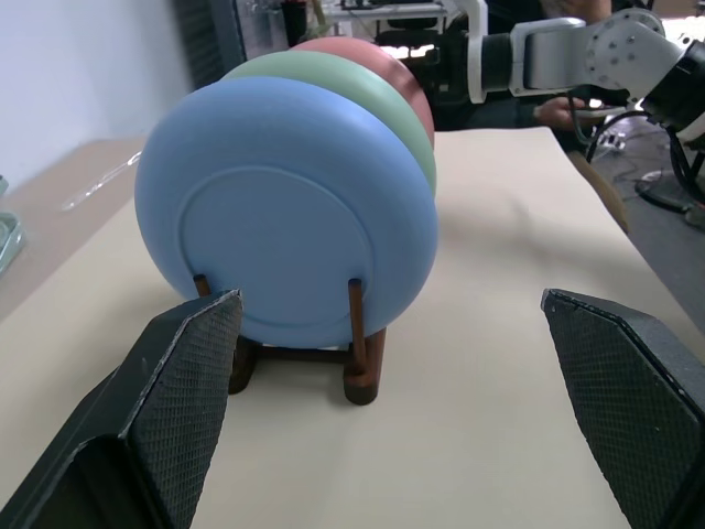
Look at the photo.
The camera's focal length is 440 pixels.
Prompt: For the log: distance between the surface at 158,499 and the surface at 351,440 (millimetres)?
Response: 229 millimetres

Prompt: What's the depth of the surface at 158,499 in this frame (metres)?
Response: 0.061 metres

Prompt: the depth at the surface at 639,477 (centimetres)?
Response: 6.8 centimetres

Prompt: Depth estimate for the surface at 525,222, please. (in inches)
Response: 18.9 inches

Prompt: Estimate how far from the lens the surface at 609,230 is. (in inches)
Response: 18.0 inches

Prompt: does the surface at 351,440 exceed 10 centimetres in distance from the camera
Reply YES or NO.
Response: YES

